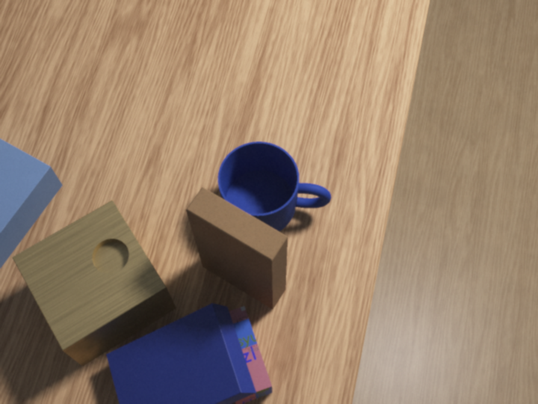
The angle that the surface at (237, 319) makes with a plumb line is 90 degrees.
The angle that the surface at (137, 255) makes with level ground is 0 degrees.
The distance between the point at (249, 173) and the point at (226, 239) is 169 mm.
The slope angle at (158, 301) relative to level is 90 degrees.
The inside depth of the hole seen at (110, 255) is 9 mm.
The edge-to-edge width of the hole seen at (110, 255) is 31 mm.
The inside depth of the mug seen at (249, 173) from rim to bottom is 55 mm.
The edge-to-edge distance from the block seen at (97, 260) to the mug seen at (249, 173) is 84 mm.
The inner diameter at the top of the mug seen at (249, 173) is 70 mm.
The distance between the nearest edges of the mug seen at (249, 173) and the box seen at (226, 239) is 24 mm.
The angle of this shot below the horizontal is 67 degrees.
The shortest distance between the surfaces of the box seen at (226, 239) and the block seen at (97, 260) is 41 mm.
